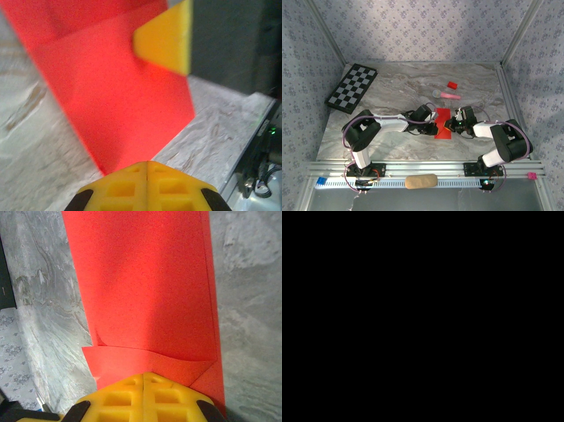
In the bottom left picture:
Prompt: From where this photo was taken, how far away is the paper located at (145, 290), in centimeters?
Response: Close to 8.0 centimeters.

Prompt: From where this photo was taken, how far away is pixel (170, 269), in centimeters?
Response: Close to 6.7 centimeters.

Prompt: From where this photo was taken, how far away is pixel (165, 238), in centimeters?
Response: Close to 6.6 centimeters.

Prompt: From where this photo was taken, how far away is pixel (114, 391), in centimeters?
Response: Close to 7.1 centimeters.

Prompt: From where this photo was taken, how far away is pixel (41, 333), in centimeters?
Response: Close to 31.2 centimeters.

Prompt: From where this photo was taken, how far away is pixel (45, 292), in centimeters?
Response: Close to 22.4 centimeters.

